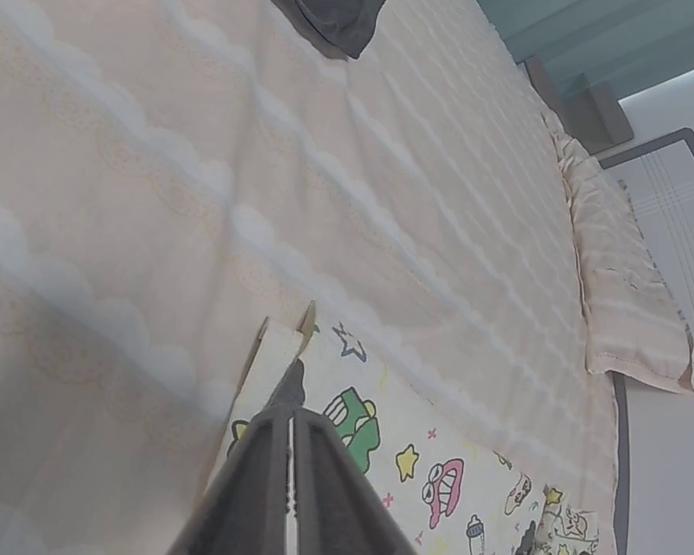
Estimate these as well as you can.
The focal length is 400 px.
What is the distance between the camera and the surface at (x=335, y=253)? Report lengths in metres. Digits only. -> 0.232
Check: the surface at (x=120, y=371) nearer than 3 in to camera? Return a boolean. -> false
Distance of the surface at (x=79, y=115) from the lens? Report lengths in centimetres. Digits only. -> 13.0
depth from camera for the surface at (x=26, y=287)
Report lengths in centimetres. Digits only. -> 10.9
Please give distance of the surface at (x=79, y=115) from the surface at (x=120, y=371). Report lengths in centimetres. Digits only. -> 10.1
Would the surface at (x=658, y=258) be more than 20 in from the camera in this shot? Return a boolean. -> true
